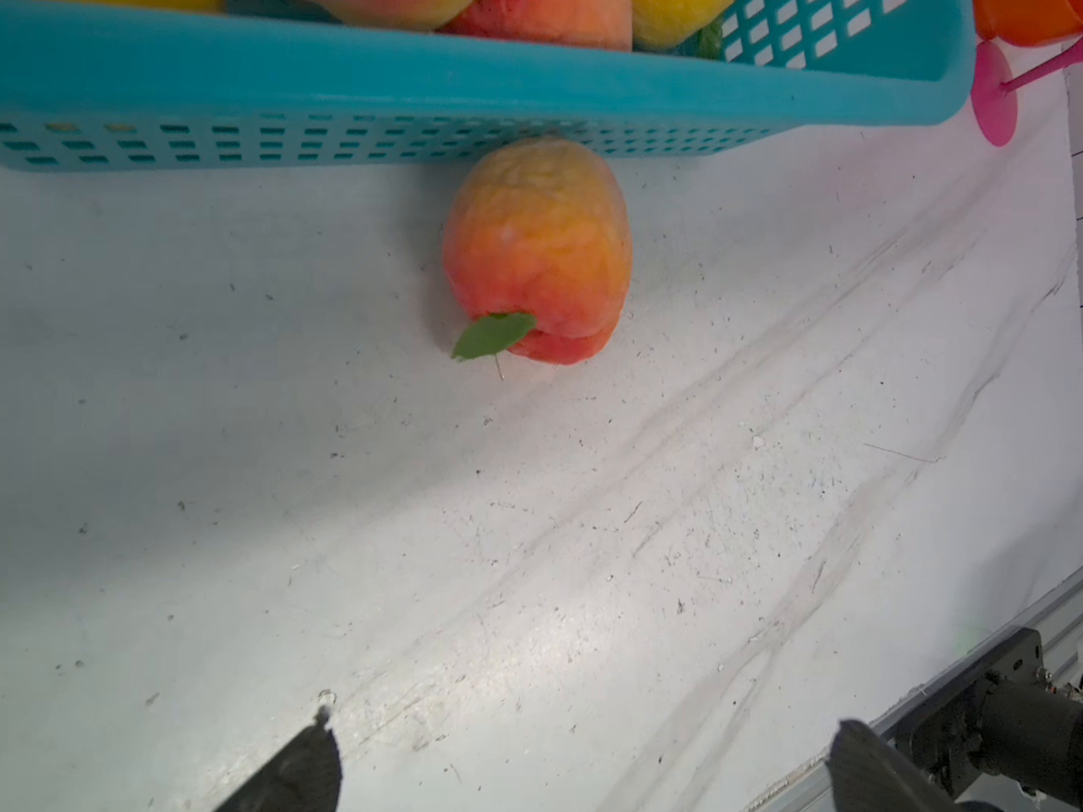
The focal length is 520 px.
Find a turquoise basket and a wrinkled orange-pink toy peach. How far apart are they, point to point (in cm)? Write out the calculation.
Turquoise basket: pixel (44, 86), depth: about 7.1 cm
Wrinkled orange-pink toy peach: pixel (540, 252), depth: about 15.4 cm
Gap in the image plane: about 6.5 cm
Depth gap = 15.4 - 7.1 = 8.3 cm
Distance = sqrt(gap in the image plane^2 + depth gap^2) = sqrt(6.5^2 + 8.3^2) = 10.5 cm
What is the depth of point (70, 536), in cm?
14.9
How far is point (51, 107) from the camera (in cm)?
7.3
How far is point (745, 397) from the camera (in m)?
0.280
